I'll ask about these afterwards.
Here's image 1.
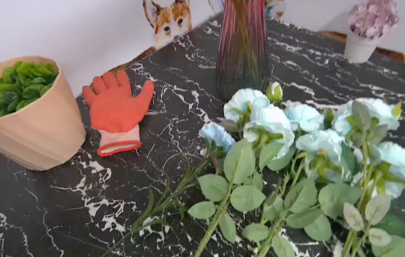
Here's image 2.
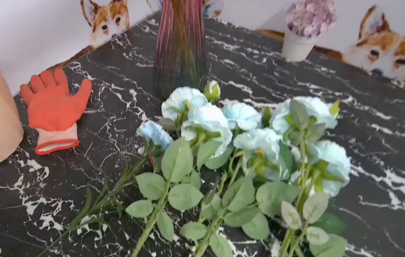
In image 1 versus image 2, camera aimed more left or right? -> left
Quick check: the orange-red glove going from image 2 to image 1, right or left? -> right
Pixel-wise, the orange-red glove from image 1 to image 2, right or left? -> left
